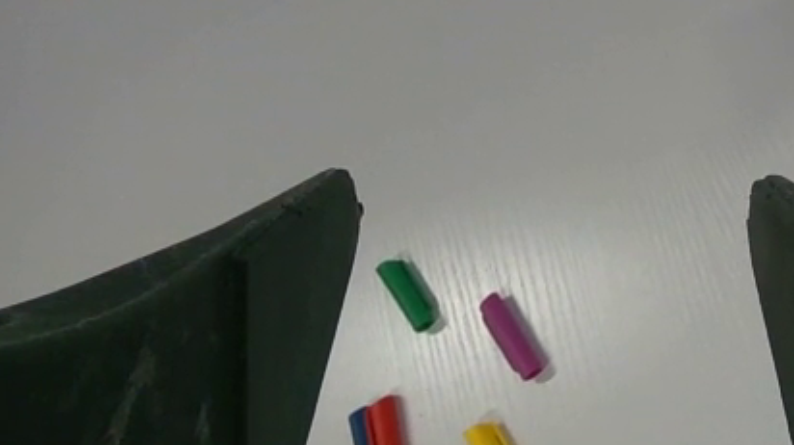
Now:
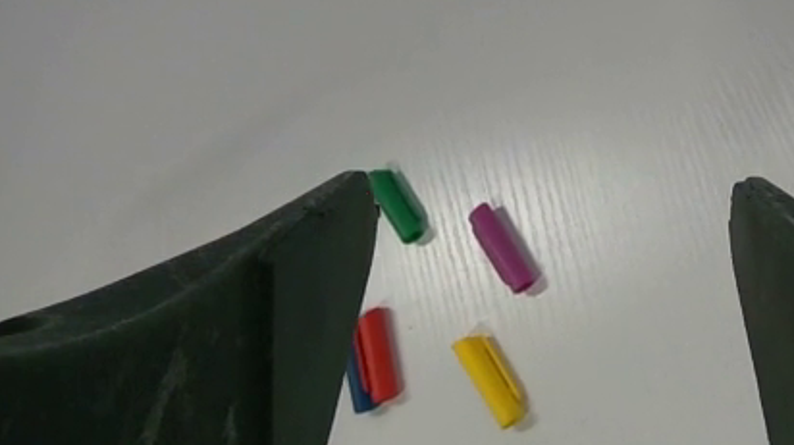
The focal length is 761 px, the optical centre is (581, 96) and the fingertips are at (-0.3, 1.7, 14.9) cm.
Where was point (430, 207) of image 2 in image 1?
[441, 296]
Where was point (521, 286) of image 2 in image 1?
[530, 373]
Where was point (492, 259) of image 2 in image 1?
[502, 346]
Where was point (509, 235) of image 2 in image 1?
[518, 323]
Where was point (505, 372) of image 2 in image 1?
out of view
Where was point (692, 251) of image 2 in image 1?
[694, 338]
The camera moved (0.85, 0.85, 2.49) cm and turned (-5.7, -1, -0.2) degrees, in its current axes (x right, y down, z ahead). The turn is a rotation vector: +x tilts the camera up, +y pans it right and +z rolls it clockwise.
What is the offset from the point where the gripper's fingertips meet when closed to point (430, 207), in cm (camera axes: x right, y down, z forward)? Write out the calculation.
In image 1: (441, 296)
Lens distortion: small
Without the rotation = (441, 296) rotated by (5.7, 1, 0.2) degrees = (457, 216)
Disparity in x = 457 − 430 = 27 px
Pixels from centre = 457 − 581 = -124 px
Depth = (focal length × move right − pixels from centre × move ahead) / disparity = (761 × 0.85 − (-124) × 2.49) / 27 = (646.85 − (-308.76)) / 27 = 955.61 / 27 = 35.4 cm
Right of the camera = (x − centre x) × depth / focal length = (430 − 581) × 35.4 / 761 = -7.0 cm
Down from the camera = (y − centre y) × depth / focal length = (207 − 96) × 35.4 / 761 = 5.2 cm
Offset = (right, down, depth) − fingertips = (-7.0, 5.2, 35.4) − (-0.3, 1.7, 14.9) = (-6.7, 3.5, 20.5) cm
Between the fingers? no
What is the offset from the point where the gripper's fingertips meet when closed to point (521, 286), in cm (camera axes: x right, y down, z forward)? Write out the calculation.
In image 1: (530, 373)
Lens distortion: small
Without the rotation = (530, 373) rotated by (5.7, 1, 0.2) degrees = (544, 290)
Disparity in x = 544 − 521 = 23 px
Pixels from centre = 544 − 581 = -37 px
Depth = (focal length × move right − pixels from centre × move ahead) / disparity = (761 × 0.85 − (-37) × 2.49) / 23 = (646.85 − (-92.13)) / 23 = 738.98 / 23 = 32.1 cm
Right of the camera = (x − centre x) × depth / focal length = (521 − 581) × 32.1 / 761 = -2.5 cm
Down from the camera = (y − centre y) × depth / focal length = (286 − 96) × 32.1 / 761 = 8.0 cm
Offset = (right, down, depth) − fingertips = (-2.5, 8.0, 32.1) − (-0.3, 1.7, 14.9) = (-2.2, 6.3, 17.2) cm
Between the fingers? no
